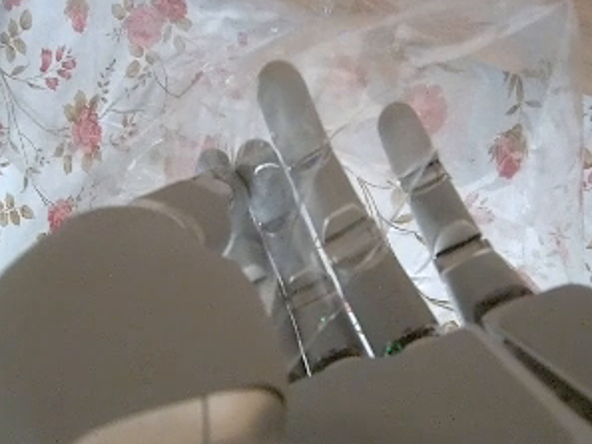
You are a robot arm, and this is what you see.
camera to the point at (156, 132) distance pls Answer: 0.590 m
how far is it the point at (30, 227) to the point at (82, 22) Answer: 0.292 m
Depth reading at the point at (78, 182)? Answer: 0.651 m
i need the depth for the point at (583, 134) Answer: 0.440 m
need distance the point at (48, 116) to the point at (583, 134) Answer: 0.679 m
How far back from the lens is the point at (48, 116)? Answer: 0.659 m
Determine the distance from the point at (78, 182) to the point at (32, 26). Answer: 0.213 m
